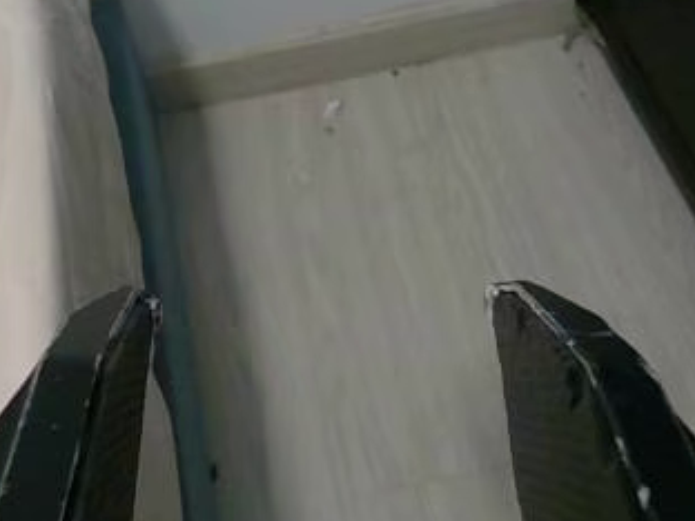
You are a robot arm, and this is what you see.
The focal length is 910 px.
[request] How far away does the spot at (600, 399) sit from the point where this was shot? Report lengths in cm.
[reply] 8.5
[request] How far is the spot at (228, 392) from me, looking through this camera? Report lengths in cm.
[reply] 84.7
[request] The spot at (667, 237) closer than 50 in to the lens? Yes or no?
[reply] Yes.
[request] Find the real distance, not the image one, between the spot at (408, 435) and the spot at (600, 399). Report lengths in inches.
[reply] 29.5
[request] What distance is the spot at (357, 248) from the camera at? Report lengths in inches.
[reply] 36.0
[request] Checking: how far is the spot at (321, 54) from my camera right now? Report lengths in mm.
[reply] 980
